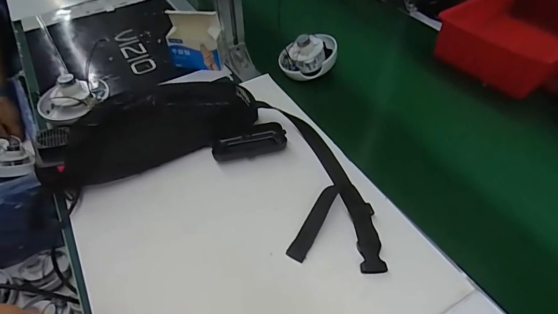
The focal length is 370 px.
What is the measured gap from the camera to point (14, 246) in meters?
0.814

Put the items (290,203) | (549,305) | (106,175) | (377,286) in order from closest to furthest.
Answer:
(377,286), (290,203), (106,175), (549,305)

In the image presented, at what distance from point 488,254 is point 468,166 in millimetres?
184

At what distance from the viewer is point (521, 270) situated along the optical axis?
2.360ft

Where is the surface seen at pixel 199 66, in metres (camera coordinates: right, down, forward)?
(-0.156, -0.179, 0.736)

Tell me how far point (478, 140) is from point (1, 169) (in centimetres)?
101.8

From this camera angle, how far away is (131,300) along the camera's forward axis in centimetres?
41.8

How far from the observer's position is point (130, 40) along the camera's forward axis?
853 millimetres

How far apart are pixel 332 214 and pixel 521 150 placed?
43.9cm

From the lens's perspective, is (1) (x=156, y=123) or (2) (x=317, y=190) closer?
(2) (x=317, y=190)

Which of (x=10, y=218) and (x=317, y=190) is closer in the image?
(x=317, y=190)

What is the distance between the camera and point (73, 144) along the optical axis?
54.2cm

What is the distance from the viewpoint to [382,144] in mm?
875

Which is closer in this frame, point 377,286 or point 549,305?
point 377,286

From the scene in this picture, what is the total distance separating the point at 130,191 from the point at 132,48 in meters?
0.431

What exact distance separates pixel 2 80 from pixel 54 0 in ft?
1.801

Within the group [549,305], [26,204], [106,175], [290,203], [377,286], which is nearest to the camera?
[377,286]

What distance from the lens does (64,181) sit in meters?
0.528

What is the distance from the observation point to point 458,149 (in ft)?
2.391

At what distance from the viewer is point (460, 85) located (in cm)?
71.4

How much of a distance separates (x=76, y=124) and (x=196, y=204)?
22.0 centimetres

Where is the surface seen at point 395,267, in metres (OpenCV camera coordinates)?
(0.135, 0.129, 0.434)

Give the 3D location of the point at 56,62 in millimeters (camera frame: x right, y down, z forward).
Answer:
(-487, -206, 815)
